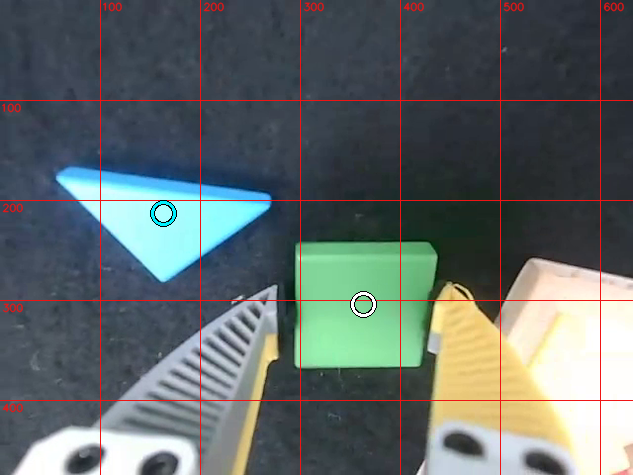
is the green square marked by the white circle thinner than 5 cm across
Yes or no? yes
